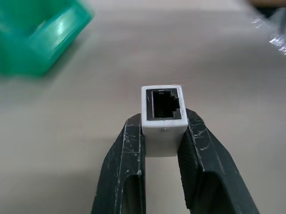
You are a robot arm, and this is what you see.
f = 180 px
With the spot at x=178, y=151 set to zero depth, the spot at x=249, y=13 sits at 9 in.
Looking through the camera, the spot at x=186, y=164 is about 3 in away.
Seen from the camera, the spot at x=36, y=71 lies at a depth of 7 in.
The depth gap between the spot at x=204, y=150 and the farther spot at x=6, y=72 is 5 in.
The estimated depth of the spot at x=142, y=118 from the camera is 3 in.
